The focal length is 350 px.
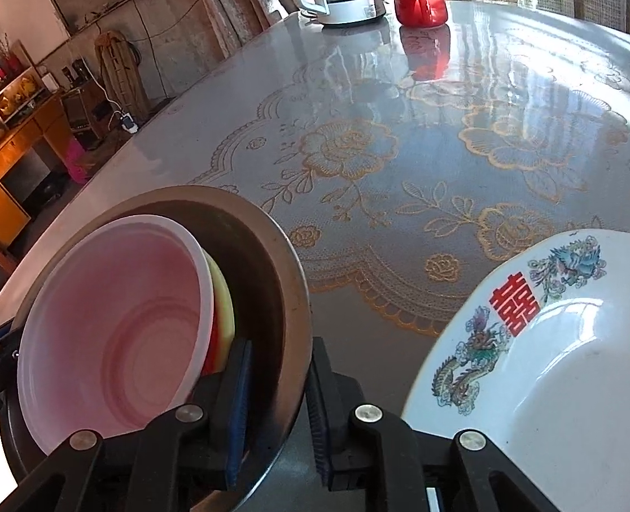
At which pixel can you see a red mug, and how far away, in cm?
(418, 0), 41.2 cm

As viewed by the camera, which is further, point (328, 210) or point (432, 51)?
point (432, 51)

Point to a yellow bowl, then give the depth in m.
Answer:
[223,311], 0.116 m

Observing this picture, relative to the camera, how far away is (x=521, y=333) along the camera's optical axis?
0.385ft

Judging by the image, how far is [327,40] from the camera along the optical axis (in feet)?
1.643

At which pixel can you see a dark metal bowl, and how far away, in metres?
(277, 289), 0.127 metres

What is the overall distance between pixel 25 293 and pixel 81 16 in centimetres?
193.1

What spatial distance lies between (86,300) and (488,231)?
0.239 metres

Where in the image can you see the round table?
(452, 153)

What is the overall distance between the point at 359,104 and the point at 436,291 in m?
0.230

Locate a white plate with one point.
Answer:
(593, 396)

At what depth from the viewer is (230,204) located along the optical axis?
0.518 ft

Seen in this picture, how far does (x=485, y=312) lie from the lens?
0.119 metres

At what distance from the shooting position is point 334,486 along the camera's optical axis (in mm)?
67

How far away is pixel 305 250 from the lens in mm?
226

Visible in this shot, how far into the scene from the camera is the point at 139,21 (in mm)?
1236

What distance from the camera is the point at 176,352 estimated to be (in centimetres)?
15.8

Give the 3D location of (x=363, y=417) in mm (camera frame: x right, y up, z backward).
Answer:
(13, -39, -77)

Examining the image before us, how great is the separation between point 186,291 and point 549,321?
16.6 cm

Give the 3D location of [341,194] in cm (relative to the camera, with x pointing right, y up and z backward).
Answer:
(2.0, 4.5, -25.3)

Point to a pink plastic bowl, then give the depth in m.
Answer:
(113, 339), 0.161 m

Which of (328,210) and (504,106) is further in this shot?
(504,106)

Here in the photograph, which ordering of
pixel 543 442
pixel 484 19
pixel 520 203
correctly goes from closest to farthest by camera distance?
pixel 543 442
pixel 520 203
pixel 484 19
